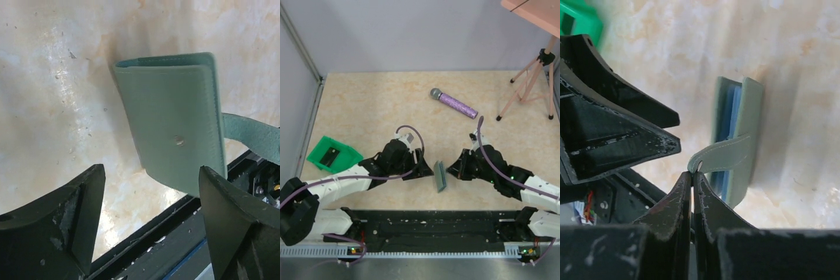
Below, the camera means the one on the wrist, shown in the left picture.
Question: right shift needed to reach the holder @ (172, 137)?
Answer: Yes

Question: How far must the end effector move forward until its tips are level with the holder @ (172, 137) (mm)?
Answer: 39 mm

